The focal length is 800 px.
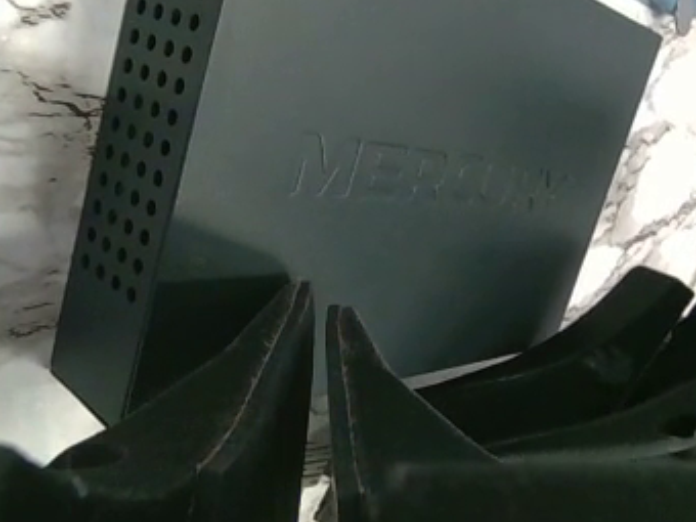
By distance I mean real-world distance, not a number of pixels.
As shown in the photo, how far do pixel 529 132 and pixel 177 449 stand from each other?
0.139 metres

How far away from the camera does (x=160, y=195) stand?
0.128 meters

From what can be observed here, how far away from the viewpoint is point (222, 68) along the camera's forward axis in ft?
0.406

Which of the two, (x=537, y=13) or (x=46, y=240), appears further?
(x=537, y=13)

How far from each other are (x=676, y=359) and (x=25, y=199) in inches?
7.03

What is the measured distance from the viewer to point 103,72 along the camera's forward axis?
134 millimetres

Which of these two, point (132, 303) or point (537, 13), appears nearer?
point (132, 303)

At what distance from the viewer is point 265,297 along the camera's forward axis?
0.149 metres

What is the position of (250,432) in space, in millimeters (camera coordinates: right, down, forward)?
(-11, 19, 91)

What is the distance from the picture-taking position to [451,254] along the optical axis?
0.191 m

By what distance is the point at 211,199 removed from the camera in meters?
0.132

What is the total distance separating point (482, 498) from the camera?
3.3 cm

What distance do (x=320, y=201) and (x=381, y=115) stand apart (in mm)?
21

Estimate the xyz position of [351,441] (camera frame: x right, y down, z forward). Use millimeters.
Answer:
(0, 18, 83)

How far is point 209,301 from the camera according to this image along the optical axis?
0.457 ft

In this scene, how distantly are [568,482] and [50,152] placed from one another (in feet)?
0.389

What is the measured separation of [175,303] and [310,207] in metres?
0.031

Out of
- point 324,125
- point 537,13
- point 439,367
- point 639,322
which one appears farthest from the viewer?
point 639,322

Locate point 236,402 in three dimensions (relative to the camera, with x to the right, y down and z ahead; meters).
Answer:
(-0.013, 0.017, 0.096)

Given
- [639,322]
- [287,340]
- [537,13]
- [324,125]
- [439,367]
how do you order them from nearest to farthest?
[287,340]
[324,125]
[537,13]
[439,367]
[639,322]

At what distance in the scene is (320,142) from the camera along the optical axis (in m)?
0.145

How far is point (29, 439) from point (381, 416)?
9.0 cm
